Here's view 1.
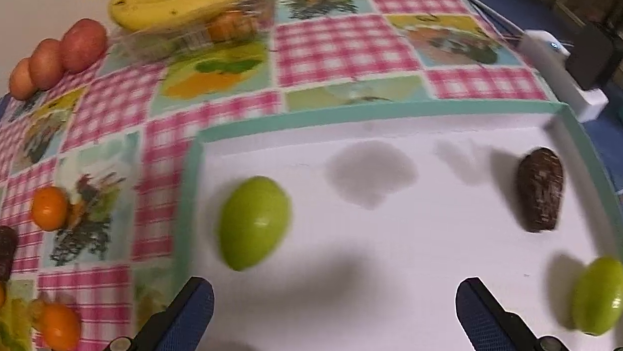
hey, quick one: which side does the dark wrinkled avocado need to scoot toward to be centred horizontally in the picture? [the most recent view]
left
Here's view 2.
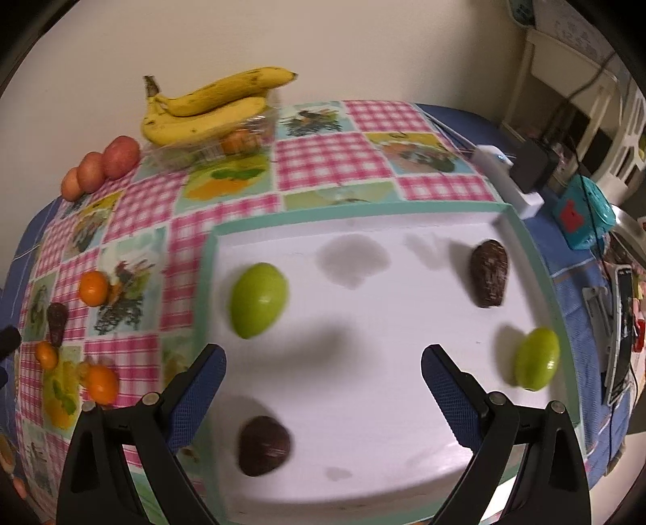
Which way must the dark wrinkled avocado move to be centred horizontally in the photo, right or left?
left
